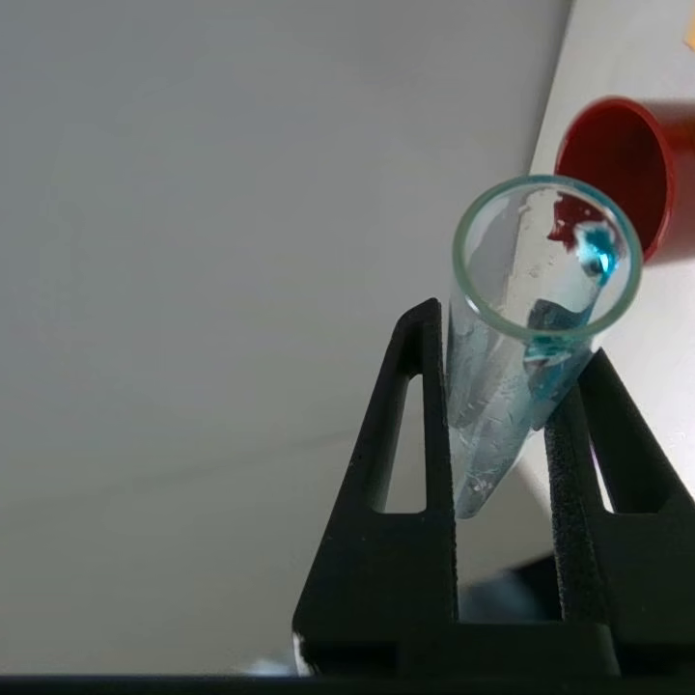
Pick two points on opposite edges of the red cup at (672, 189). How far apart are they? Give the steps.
True span ≈ 7.2 cm
Opposite edges: (667, 262), (680, 104)
Span in the image = √((680 − 667)² + (262 − 104)²) = 159 px
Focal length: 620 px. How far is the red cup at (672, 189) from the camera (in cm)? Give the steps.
Distance = focal length × true span ÷ span in the image = 620 × 7.2 ÷ 159 = 28.1 cm
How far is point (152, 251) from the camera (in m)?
0.41
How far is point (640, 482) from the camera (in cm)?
8.9
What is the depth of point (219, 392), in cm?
51.3
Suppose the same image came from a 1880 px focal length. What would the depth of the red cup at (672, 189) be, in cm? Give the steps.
Distance = focal length × true span ÷ span in the image = 1880 × 7.2 ÷ 159 = 85.1 cm
